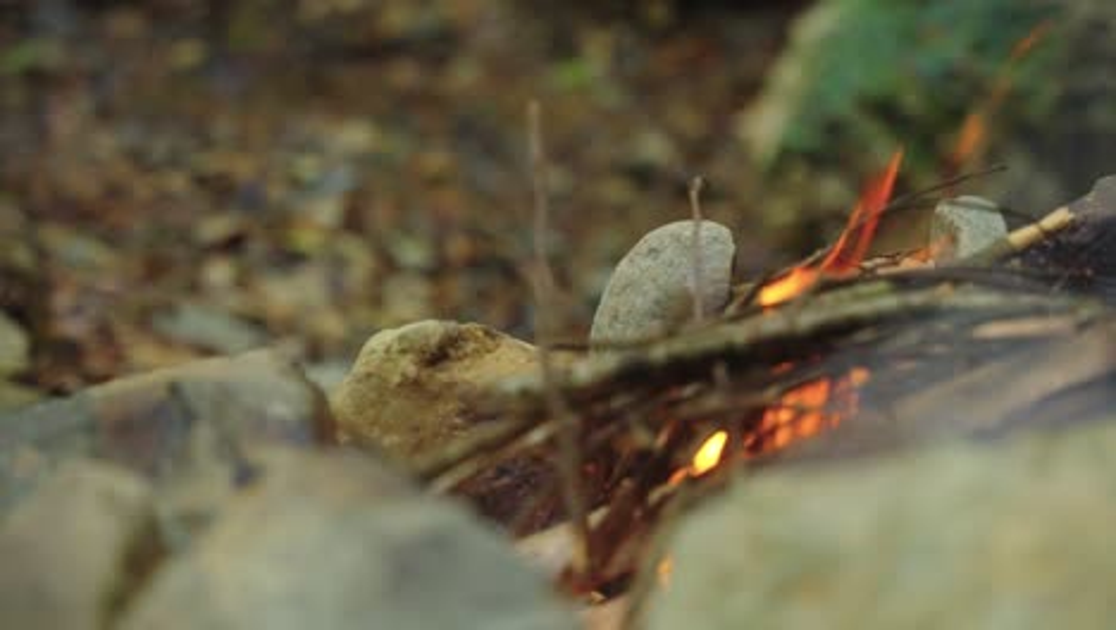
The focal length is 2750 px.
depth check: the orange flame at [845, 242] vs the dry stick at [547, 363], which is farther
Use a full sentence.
For the orange flame at [845, 242] versus the dry stick at [547, 363], the deeper object is the orange flame.
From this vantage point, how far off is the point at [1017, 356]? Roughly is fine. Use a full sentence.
The range from the camera to the point at [1017, 356] is 1.6 metres.
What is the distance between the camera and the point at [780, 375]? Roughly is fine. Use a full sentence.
The point at [780, 375] appears at a camera distance of 1.6 metres.
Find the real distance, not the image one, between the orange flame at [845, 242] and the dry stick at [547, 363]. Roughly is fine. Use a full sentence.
The estimated distance from the dry stick at [547, 363] to the orange flame at [845, 242] is 0.4 metres.
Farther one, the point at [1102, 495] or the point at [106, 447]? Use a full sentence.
In terms of distance to the camera, between the point at [1102, 495] and the point at [106, 447] the larger belongs to the point at [106, 447].
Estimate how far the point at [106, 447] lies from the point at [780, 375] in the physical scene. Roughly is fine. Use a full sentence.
The distance separating the point at [780, 375] and the point at [106, 447] is roughly 0.4 metres.
